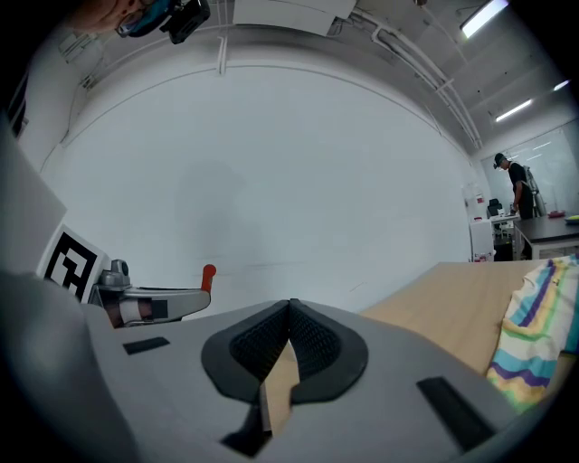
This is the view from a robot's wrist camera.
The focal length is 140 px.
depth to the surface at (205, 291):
15 cm
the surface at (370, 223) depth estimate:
51 cm
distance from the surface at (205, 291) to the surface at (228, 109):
70 cm
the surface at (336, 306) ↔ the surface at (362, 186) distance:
49 cm
